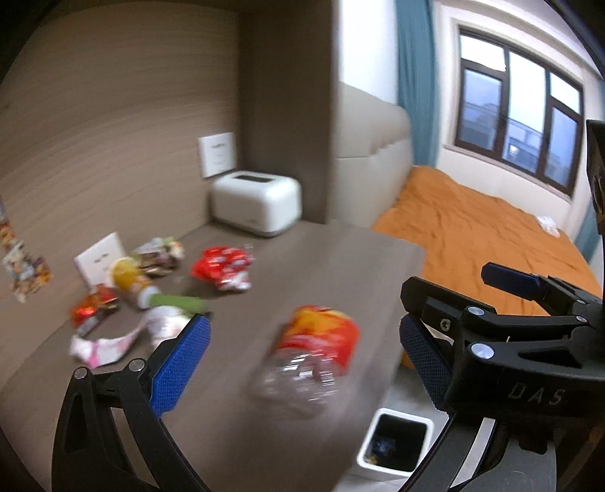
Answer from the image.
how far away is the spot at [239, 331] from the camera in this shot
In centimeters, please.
about 26.2 cm
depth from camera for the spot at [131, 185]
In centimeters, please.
about 29.7 cm
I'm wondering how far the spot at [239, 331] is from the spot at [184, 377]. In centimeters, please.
about 19.1 cm
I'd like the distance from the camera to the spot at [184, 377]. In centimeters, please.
about 7.8 cm
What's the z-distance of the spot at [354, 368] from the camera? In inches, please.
about 8.8 in
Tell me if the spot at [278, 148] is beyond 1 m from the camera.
no
